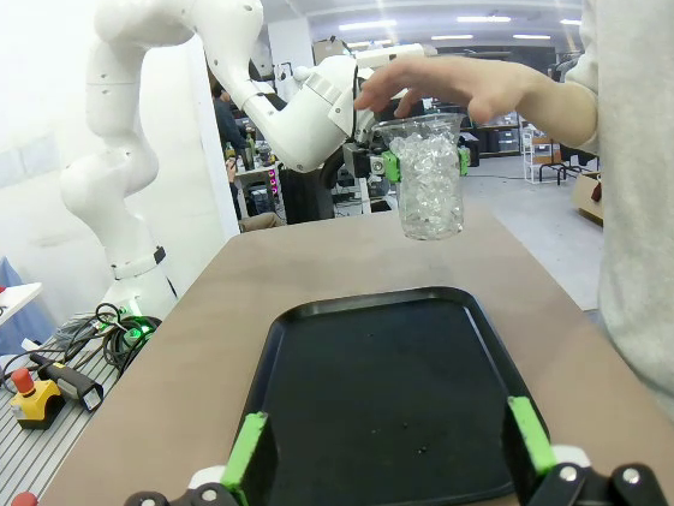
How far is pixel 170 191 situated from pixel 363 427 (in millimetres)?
1771

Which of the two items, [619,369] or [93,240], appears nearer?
[619,369]

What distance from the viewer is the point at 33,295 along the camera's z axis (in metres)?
1.012

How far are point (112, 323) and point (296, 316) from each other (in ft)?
1.527

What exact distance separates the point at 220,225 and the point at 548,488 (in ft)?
6.496

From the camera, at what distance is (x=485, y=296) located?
552mm

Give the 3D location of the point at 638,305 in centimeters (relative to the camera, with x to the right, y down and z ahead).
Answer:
(30.3, 4.9, 36.5)

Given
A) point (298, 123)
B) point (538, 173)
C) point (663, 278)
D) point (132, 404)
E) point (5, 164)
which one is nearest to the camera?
point (663, 278)

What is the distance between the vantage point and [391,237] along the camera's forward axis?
844 mm

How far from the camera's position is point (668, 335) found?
31.7 cm

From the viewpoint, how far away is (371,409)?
0.392 metres

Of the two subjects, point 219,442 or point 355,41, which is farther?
point 355,41

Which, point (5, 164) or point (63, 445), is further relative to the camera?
point (5, 164)

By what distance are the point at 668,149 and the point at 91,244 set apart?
2372 millimetres

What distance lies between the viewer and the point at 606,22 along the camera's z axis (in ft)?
1.137

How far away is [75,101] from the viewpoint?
1.817 metres

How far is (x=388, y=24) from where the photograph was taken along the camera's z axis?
5.499 meters

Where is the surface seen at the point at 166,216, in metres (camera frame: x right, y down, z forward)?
(-0.790, -0.174, 1.926)

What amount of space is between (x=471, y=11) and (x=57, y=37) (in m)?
5.466

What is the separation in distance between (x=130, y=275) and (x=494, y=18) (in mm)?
6307

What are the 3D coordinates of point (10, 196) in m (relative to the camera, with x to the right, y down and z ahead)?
(-1.811, -0.343, 1.943)

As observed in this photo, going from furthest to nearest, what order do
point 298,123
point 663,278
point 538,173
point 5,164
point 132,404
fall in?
point 538,173, point 5,164, point 298,123, point 132,404, point 663,278

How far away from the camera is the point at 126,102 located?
0.761 meters
